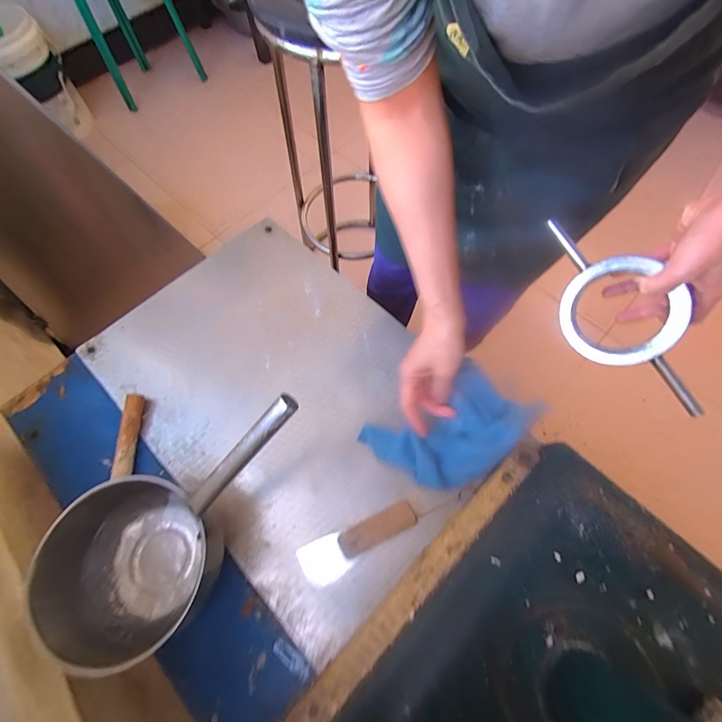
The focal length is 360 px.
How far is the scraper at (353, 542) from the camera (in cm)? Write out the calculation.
Endpoints: (301, 571), (418, 516)
Real size ≈ 15.1 cm
Size in the image = √((418 − 301)² + (571 − 516)²) = 129 px
Depth = focal length × real size ÷ size in the image = 360 × 15.1 ÷ 129 = 42.1 cm
